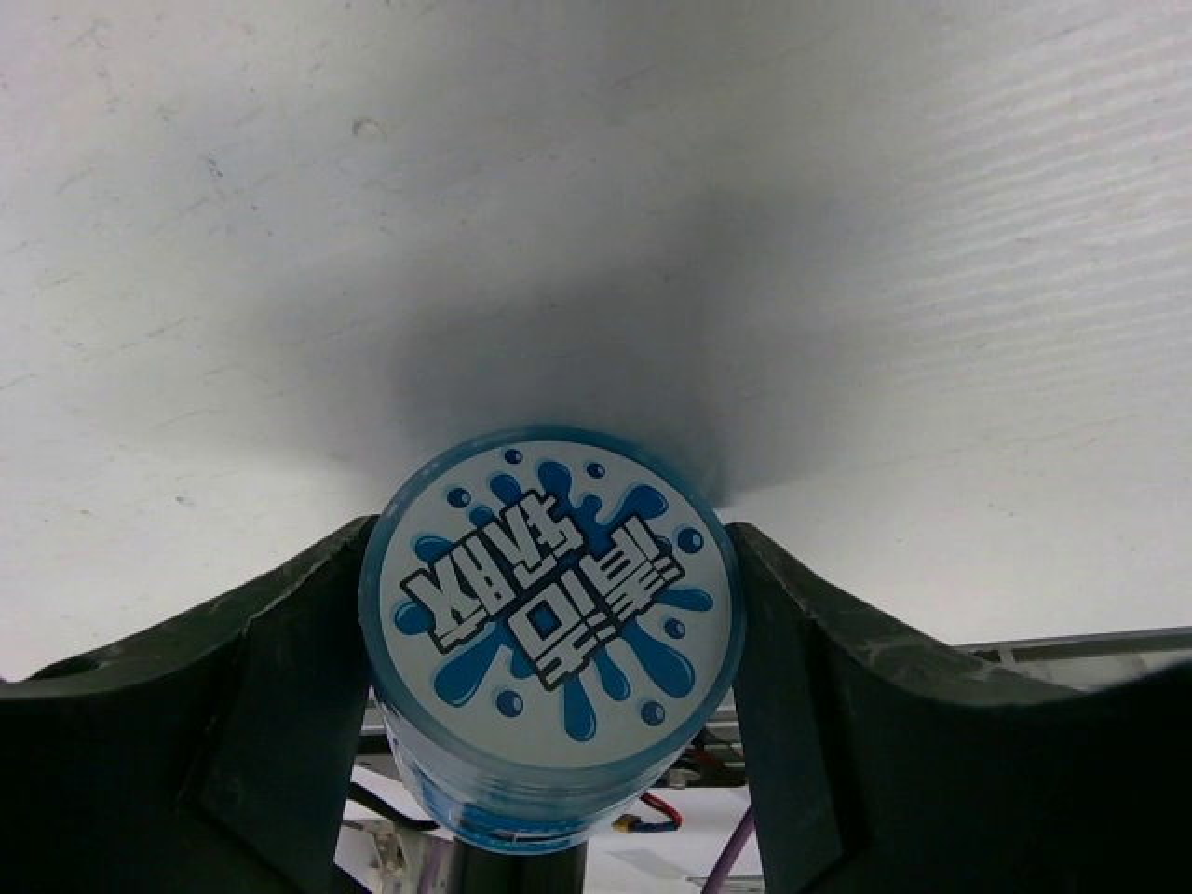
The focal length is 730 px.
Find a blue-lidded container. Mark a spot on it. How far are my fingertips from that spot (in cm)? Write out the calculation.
Where the fingertips would meet: pixel (555, 536), depth ≈ 14.9 cm
Blue-lidded container: pixel (552, 615), depth ≈ 11.7 cm
Ahead = object depth - fingertip depth = 11.7 - 14.9 = -3.2 cm
Right of the fingertips ≈ 0.1 cm
Down from the fingertips ≈ 0.9 cm
Total distance = sqrt(ahead^2 + right^2 + down^2) = sqrt((-3.2)^2 + 0.1^2 + 0.9^2) = 3.3 cm
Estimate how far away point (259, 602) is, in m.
0.097
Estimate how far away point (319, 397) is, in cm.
14.1
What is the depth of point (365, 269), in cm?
11.3
